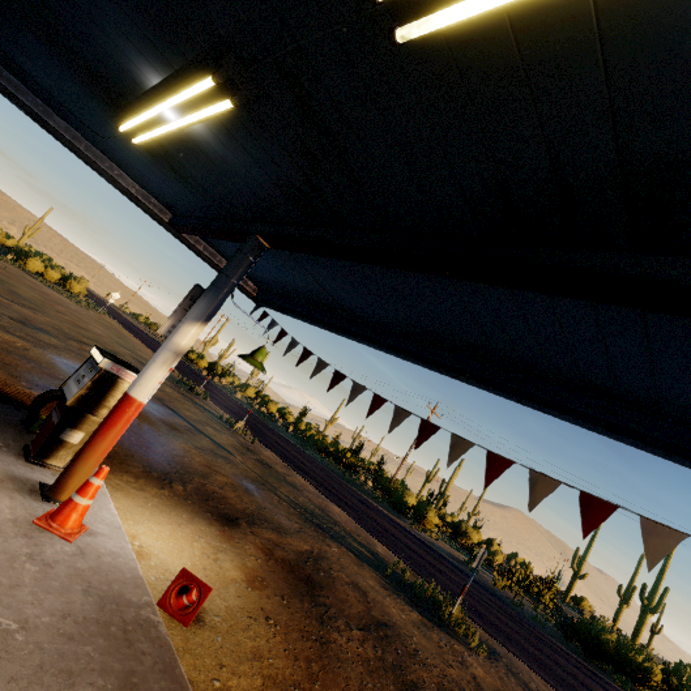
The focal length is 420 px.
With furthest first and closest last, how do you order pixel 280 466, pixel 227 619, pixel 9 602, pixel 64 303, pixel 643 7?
pixel 64 303, pixel 280 466, pixel 227 619, pixel 9 602, pixel 643 7

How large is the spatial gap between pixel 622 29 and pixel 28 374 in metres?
11.4

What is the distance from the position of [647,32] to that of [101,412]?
6.31 m

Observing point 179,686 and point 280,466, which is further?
point 280,466

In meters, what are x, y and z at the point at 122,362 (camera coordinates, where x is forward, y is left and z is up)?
(6.04, 3.08, -0.24)

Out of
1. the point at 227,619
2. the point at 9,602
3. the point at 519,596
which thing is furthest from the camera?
the point at 519,596

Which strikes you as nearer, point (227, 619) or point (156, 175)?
point (227, 619)

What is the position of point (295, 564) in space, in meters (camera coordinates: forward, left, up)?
(7.79, 0.88, -4.04)

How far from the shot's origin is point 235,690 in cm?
404

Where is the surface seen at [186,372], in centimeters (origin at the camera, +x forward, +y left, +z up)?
(3392, 1243, -216)

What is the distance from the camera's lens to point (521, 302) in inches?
137

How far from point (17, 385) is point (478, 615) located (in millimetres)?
12813

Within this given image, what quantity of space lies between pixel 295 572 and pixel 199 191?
6465 millimetres

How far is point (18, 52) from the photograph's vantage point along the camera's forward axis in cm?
557

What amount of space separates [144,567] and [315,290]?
449 centimetres

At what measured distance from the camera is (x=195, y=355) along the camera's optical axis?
55.9m

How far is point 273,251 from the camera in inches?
258

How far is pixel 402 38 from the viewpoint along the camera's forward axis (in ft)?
5.90

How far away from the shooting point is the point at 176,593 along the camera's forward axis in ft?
15.4

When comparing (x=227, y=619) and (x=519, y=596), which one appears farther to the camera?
(x=519, y=596)

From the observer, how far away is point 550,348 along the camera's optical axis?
3.89m

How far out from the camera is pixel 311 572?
309 inches

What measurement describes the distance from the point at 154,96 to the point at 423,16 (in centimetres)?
354
